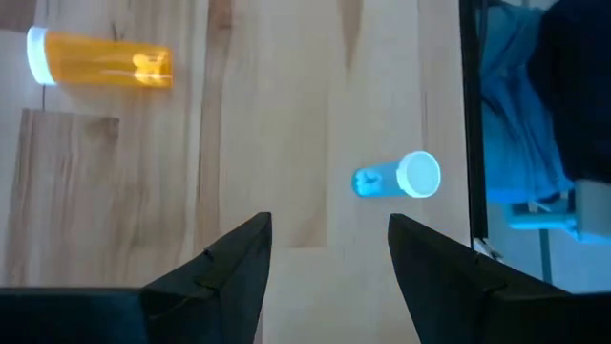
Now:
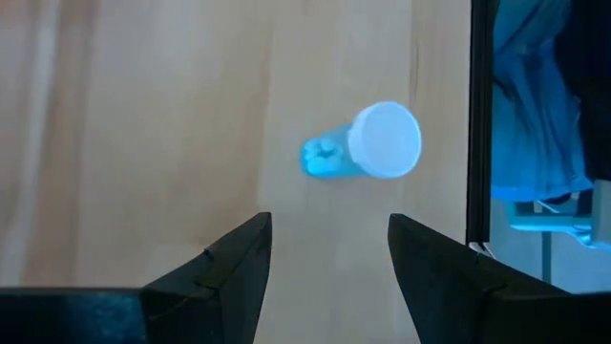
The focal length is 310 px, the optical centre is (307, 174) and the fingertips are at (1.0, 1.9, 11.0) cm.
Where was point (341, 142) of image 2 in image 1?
[381, 173]
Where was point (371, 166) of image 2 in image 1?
[411, 191]
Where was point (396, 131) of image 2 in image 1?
[425, 169]
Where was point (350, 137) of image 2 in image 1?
[397, 174]
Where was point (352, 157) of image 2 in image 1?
[400, 186]
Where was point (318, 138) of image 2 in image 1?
[363, 170]
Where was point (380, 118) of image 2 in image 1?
[415, 162]
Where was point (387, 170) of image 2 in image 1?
[420, 192]
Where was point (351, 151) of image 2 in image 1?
[398, 182]
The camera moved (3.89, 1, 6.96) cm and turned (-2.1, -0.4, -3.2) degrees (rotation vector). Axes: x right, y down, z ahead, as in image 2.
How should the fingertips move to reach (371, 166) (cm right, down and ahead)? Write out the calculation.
In image 1: (411, 191)
Lens distortion: small
Corrected for the turn = (411, 191) rotated by (2.1, 0.4, 3.2) degrees = (412, 185)
Shift in x = 412 - 371 = 41 px
Pixels from centre = 412 - 307 = 105 px
Depth = (focal length × move right - pixels from centre × move ahead) / shift = (310 × 3.89 - 105 × 6.96) / 41 = (1205.9 - 730.8) / 41 = 475.1 / 41 = 11.6 cm
Right of the camera = (x - centre x) × depth / focal length = (371 - 307) × 11.6 / 310 = 2.4 cm
Down from the camera = (y - centre y) × depth / focal length = (166 - 174) × 11.6 / 310 = -0.3 cm
Offset = (right, down, depth) - fingertips = (2.4, -0.3, 11.6) - (1.0, 1.9, 11.0) = (1.4, -2.2, 0.6) cm
Between the fingers? no
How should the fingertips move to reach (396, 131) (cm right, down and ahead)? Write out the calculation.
In image 1: (425, 169)
Lens distortion: small
Corrected for the turn = (425, 169) rotated by (2.1, 0.4, 3.2) degrees = (428, 164)
Shift in y = 164 - 131 = 33 px
Pixels from centre = 164 - 174 = -10 px
Depth = (focal length × move down - pixels from centre × move ahead) / shift = (310 × 1 - (-10) × 6.96) / 33 = (310 - (-69.6)) / 33 = 379.6 / 33 = 11.5 cm
Right of the camera = (x - centre x) × depth / focal length = (396 - 307) × 11.5 / 310 = 3.3 cm
Down from the camera = (y - centre y) × depth / focal length = (131 - 174) × 11.5 / 310 = -1.6 cm
Offset = (right, down, depth) - fingertips = (3.3, -1.6, 11.5) - (1.0, 1.9, 11.0) = (2.3, -3.5, 0.5) cm
Between the fingers? no
